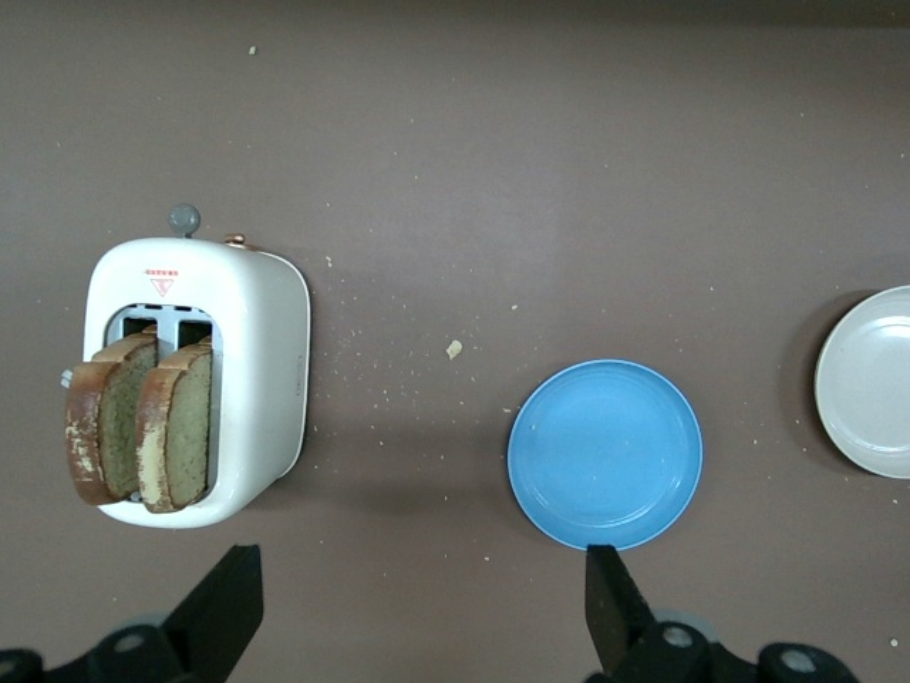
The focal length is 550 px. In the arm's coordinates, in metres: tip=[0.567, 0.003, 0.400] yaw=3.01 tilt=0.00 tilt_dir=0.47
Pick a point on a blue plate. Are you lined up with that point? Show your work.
Blue plate: pixel (605, 444)
Spot straight below the gripper: (452, 372)
Gap right in the picture ≈ 0.157 m
Gap up in the picture ≈ -0.078 m
Picture right, in the arm's axes = (cos(yaw), sin(yaw)) = (cos(3.01), sin(3.01)) = (-0.991, 0.131)
Picture up, in the arm's axes = (-sin(yaw), cos(yaw)) = (-0.131, -0.991)
Move = gap right · picture right + gap up · picture up = 0.157 · (-0.991, 0.131) + (-0.078) · (-0.131, -0.991) = (-0.145, 0.098) m
New position = tip + move = (0.567, 0.003) + (-0.145, 0.098) = (0.422, 0.101) m
Distance to move = √((-0.145)² + 0.098²) = 0.175 m
Lined up (within 0.02 m)? 0.175 ≥ 0.02, so no
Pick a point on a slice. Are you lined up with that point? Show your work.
Slice: pixel (172, 419)
Spot straight below the gripper: (452, 372)
Gap right in the picture ≈ -0.174 m
Gap up in the picture ≈ 0.003 m
Picture right, in the arm's axes = (cos(yaw), sin(yaw)) = (cos(3.01), sin(3.01)) = (-0.991, 0.131)
Picture up, in the arm's axes = (-sin(yaw), cos(yaw)) = (-0.131, -0.991)
Move = gap right · picture right + gap up · picture up = -0.174 · (-0.991, 0.131) + 0.003 · (-0.131, -0.991) = (0.172, -0.026) m
New position = tip + move = (0.567, 0.003) + (0.172, -0.026) = (0.739, -0.023) m
Distance to move = √(0.172² + (-0.026)²) = 0.174 m
Lined up (within 0.02 m)? 0.174 ≥ 0.02, so no
